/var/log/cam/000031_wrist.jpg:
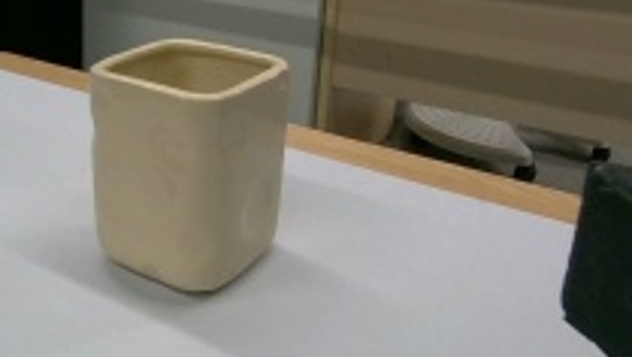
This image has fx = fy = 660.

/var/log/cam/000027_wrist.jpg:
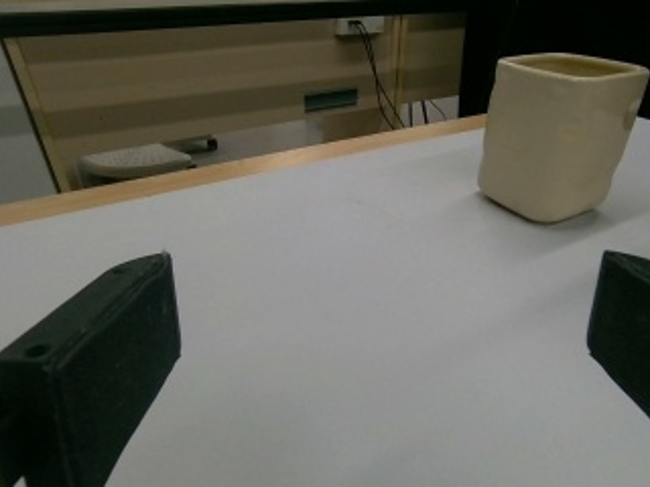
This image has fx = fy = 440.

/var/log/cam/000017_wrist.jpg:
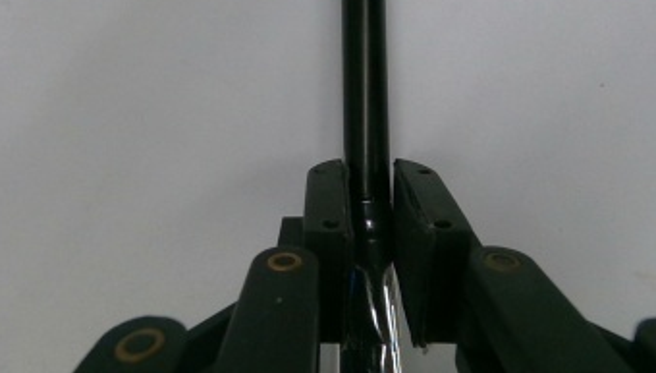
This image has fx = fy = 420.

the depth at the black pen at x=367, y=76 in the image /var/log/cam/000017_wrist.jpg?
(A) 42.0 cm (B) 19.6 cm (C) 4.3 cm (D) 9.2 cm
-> (D) 9.2 cm
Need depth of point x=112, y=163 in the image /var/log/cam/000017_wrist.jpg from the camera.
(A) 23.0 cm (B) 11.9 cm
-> (B) 11.9 cm
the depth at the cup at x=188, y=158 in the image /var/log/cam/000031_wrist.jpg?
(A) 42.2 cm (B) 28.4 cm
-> (B) 28.4 cm
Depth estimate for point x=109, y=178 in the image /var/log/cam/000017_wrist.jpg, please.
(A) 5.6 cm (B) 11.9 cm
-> (B) 11.9 cm
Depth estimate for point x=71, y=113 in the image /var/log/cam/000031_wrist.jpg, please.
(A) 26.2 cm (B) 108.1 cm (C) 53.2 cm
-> (C) 53.2 cm
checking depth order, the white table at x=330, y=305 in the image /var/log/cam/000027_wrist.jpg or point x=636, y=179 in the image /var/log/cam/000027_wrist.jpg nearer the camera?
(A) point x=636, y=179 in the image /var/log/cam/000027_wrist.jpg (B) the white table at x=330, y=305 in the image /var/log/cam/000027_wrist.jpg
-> (B) the white table at x=330, y=305 in the image /var/log/cam/000027_wrist.jpg
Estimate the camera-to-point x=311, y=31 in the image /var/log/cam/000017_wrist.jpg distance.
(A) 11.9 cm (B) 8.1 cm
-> (A) 11.9 cm
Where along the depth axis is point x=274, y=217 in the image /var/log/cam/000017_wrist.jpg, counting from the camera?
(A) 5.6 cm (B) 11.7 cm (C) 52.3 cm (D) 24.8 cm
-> (B) 11.7 cm
